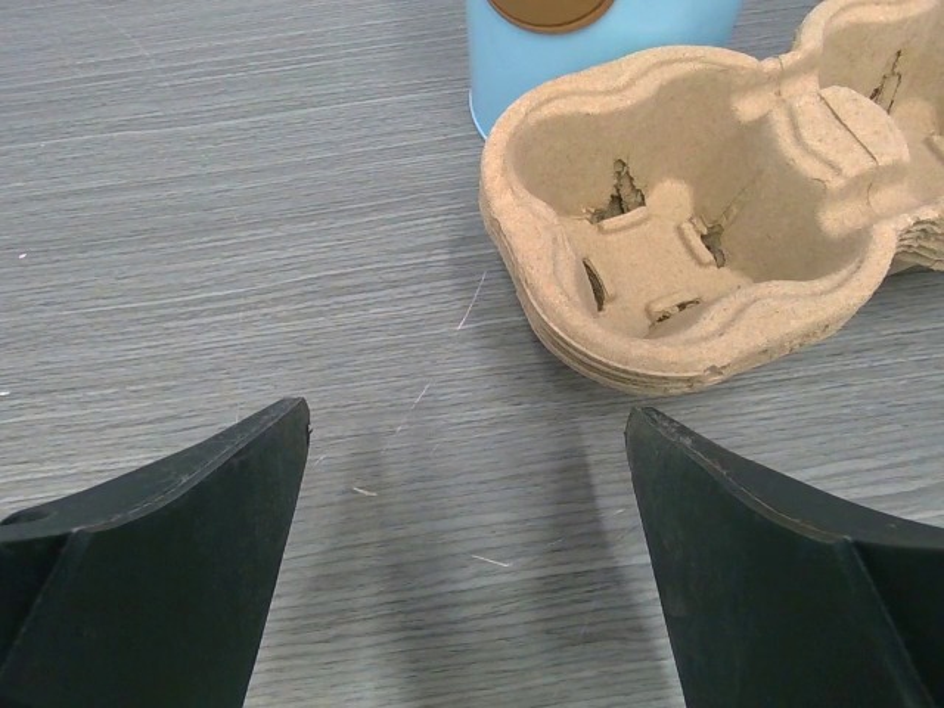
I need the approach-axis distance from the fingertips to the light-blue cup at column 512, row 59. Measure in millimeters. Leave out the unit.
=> 129
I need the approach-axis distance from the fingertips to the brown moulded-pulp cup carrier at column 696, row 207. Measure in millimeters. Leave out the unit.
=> 89
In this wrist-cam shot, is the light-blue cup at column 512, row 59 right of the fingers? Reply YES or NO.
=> YES
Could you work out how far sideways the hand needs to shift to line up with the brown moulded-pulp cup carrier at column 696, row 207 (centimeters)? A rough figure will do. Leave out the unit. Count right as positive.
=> +8
